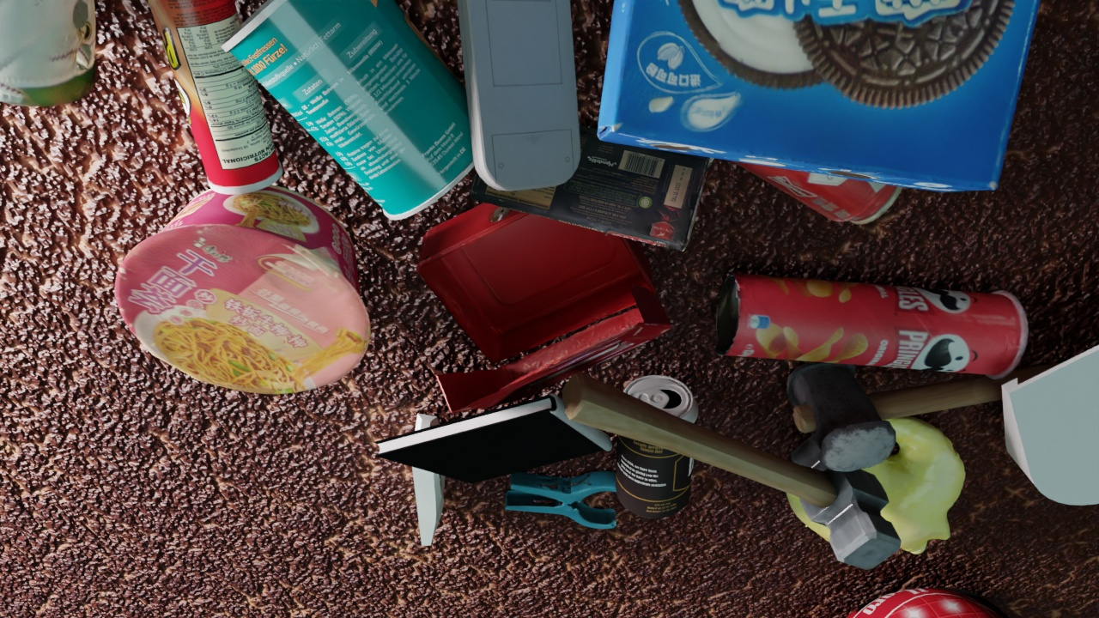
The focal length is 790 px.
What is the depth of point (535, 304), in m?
0.531
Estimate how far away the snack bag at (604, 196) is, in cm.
53.7
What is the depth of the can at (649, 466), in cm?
72.7
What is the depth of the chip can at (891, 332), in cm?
64.3
